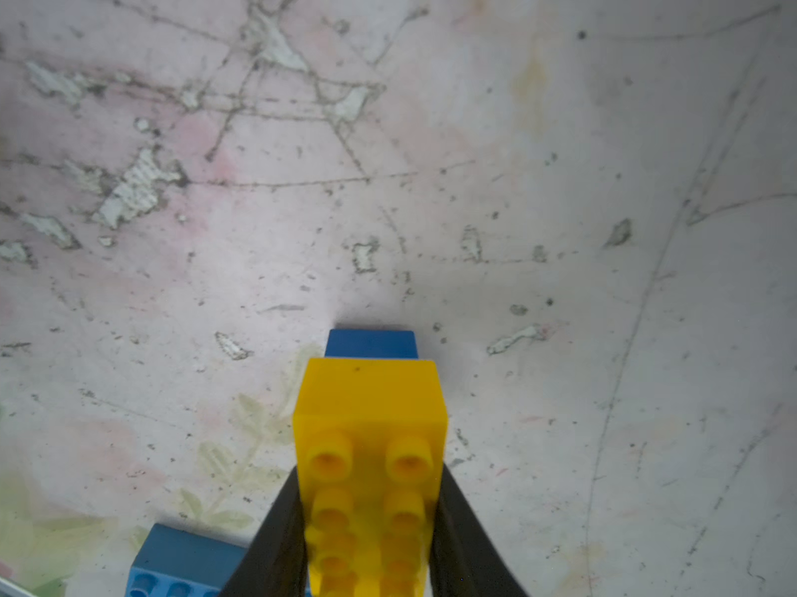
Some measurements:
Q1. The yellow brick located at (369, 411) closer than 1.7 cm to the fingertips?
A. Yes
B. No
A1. B. No

